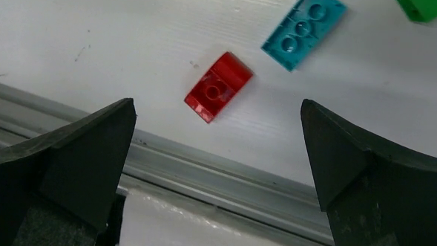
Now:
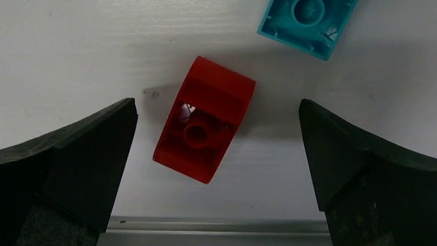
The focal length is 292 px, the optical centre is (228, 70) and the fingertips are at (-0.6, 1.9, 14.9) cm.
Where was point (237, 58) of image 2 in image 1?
[248, 58]
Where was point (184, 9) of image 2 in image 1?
[226, 24]
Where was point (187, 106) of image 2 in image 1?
[212, 75]
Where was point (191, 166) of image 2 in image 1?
[204, 110]
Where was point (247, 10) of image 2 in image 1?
[260, 34]
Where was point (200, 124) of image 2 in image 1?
[216, 87]
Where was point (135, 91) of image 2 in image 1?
[185, 60]
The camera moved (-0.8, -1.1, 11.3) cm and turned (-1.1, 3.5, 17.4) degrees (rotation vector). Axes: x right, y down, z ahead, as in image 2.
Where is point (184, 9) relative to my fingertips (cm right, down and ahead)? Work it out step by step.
Same point in image 1: (226, 24)
Lens distortion: small, but the parallax is too slight for a reliable depth
Depth: about 14.3 cm
Right of the camera = (x - centre x) * depth / focal length = (184 - 228) * 14.3 / 292 = -2.2 cm
Down from the camera = (y - centre y) * depth / focal length = (9 - 70) * 14.3 / 292 = -3.0 cm
From the fingertips = (right, down, depth) - fingertips = (-2.2, -3.0, 14.3) - (-0.6, 1.9, 14.9) = (-1.6, -4.9, -0.6) cm
Is that point where the fingertips would close? no
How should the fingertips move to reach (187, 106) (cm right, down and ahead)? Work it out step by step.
Same point in image 1: (212, 75)
Lens distortion: small
With the camera's turn undone = (212, 75) rotated by (1.1, -3.5, -17.4) degrees = (196, 77)
Disparity in y = 77 - 106 = -29 px
Pixels from centre = 77 - 70 = 7 px
Depth = (focal length * move down - pixels from centre * move ahead) / disparity = (292 * (-1.1) - 7 * 11.3) / (-29) = (-321.2 - 79.1) / (-29) = -400.3 / (-29) = 13.8 cm
Right of the camera = (x - centre x) * depth / focal length = (187 - 228) * 13.8 / 292 = -1.9 cm
Down from the camera = (y - centre y) * depth / focal length = (106 - 70) * 13.8 / 292 = 1.7 cm
From the fingertips = (right, down, depth) - fingertips = (-1.9, 1.7, 13.8) - (-0.6, 1.9, 14.9) = (-1.3, -0.2, -1.1) cm
Is that point where the fingertips would close? yes
